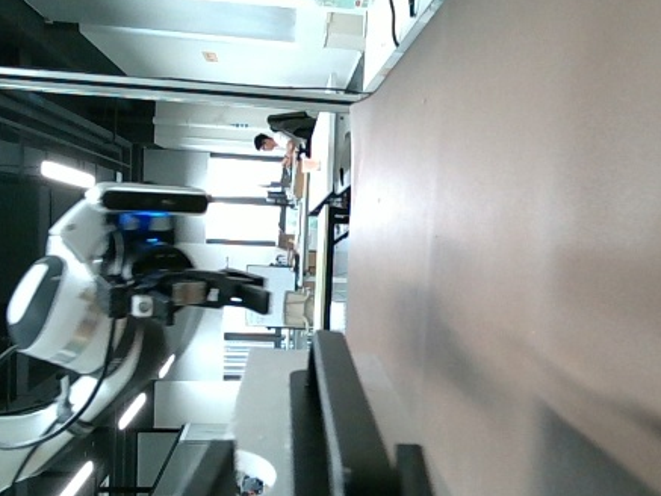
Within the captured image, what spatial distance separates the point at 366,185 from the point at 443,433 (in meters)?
0.662

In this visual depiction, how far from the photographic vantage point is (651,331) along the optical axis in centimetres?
24.6

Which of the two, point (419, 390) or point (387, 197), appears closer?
point (419, 390)

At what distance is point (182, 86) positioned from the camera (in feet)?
4.256

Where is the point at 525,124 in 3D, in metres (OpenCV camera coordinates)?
(0.131, -0.083, 0.388)

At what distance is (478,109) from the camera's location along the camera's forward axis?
0.487 m

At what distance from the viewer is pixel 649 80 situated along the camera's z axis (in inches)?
10.08

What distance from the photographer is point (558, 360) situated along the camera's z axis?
328 mm

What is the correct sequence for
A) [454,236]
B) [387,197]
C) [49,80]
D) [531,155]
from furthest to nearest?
1. [49,80]
2. [387,197]
3. [454,236]
4. [531,155]

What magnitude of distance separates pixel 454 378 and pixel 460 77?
0.910 feet

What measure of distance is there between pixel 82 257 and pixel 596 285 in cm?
44.6

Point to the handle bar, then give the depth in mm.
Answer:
(336, 471), 146 mm

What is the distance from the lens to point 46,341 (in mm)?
553

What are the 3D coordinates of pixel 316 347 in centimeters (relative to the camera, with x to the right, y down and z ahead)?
(-0.5, 3.9, 23.0)

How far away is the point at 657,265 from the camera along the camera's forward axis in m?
0.244

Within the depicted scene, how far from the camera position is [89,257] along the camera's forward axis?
1.817 feet

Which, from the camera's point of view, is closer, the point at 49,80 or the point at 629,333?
the point at 629,333

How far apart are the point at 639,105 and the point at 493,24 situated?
22.6cm
